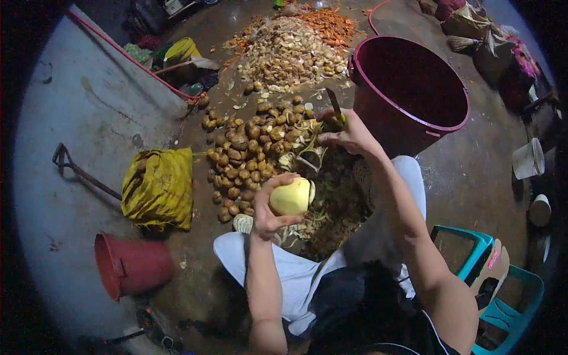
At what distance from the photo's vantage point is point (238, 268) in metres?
0.41

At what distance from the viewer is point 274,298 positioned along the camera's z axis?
358 millimetres

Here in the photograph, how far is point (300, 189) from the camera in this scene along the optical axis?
1.040ft

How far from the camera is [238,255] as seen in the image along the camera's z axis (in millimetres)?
421

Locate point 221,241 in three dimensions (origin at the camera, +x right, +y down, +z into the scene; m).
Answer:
(-0.190, 0.176, 0.444)

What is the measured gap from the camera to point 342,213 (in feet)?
2.76

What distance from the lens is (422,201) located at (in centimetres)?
38.0

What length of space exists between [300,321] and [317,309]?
6.8 cm

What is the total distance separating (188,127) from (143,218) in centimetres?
77.1

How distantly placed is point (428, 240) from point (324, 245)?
622 mm

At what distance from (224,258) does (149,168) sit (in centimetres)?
67.5

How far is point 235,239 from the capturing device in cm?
45.0

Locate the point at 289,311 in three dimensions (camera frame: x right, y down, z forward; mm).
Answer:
(-7, 373, 400)

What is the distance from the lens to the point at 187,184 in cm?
92.3

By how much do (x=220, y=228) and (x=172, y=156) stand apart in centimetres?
51.4

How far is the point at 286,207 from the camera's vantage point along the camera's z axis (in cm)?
32.0

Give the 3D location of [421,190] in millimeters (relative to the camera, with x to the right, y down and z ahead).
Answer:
(339, 37, 387)
